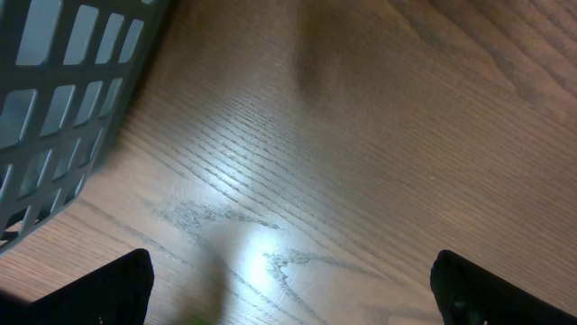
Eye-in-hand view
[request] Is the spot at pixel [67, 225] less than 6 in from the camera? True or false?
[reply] False
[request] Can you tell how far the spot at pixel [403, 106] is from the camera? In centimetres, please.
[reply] 22.1 cm.
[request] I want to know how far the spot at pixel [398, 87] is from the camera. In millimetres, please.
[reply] The camera is 217 mm from the spot at pixel [398, 87].
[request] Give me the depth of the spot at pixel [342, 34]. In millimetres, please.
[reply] Estimated at 208 mm.
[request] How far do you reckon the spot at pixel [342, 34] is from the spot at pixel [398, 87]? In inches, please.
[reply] About 2.2 in apart.
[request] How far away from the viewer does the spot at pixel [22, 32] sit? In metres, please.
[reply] Roughly 0.093 m.
